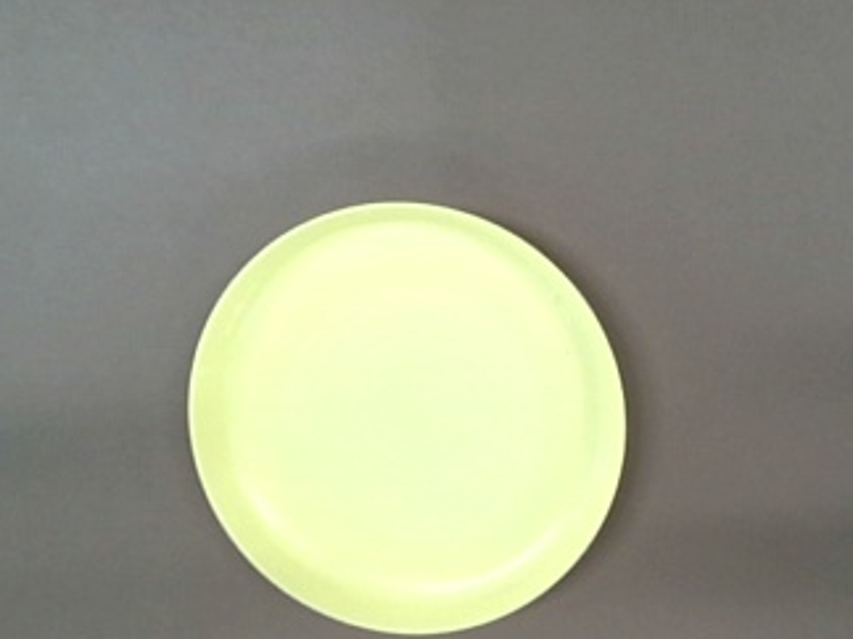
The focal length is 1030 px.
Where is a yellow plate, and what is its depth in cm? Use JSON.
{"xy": [408, 415], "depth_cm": 44.1}
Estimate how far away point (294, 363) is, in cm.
44.0
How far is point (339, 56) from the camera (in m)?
0.41
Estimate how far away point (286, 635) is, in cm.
47.6
